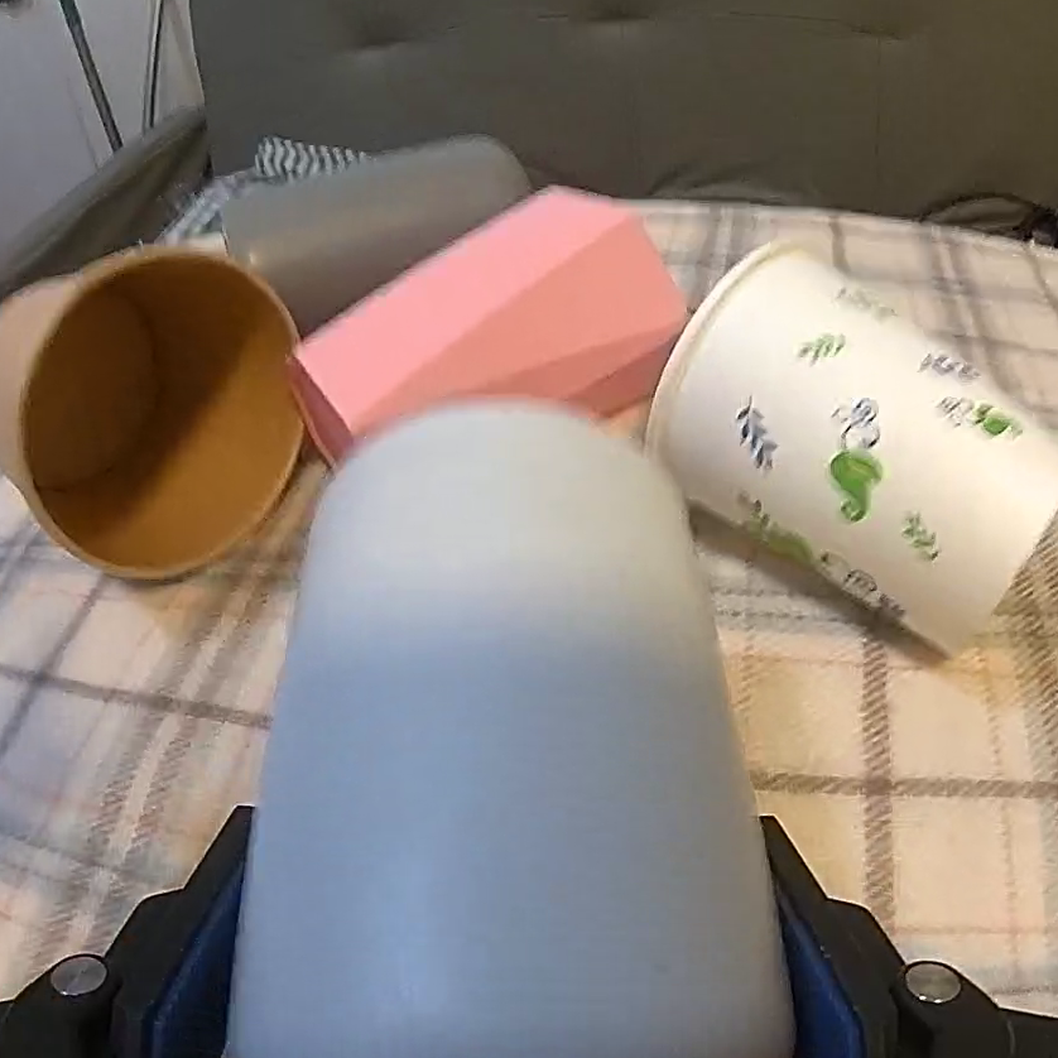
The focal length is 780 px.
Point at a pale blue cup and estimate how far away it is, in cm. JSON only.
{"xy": [509, 770], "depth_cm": 8.3}
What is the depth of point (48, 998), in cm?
6.6
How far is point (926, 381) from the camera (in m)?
0.13
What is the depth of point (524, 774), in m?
0.08
